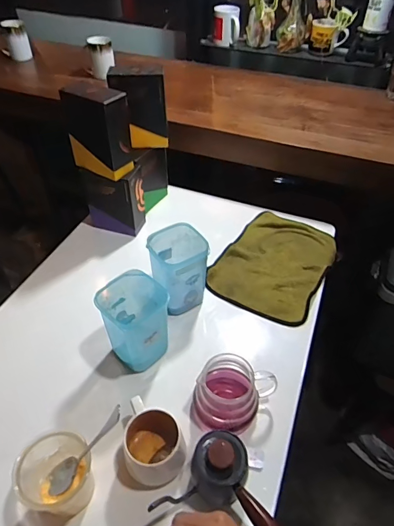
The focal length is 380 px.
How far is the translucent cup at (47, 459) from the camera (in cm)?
50.4
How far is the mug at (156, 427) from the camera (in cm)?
55.0
